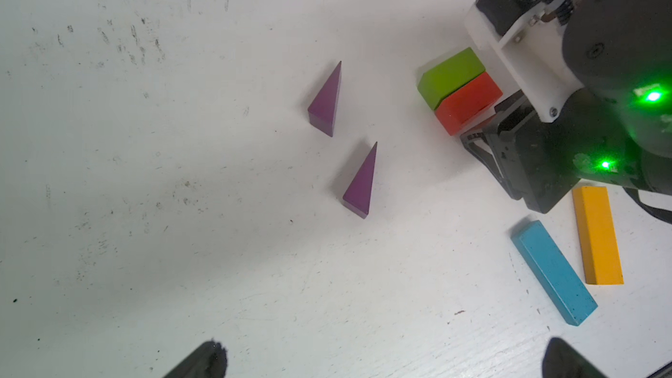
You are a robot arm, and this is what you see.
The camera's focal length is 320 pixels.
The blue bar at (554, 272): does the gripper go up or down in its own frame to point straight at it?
down

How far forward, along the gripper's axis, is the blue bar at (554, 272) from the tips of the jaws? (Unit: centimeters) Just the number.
16.7

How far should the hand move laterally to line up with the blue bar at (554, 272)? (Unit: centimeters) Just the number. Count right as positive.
15.8

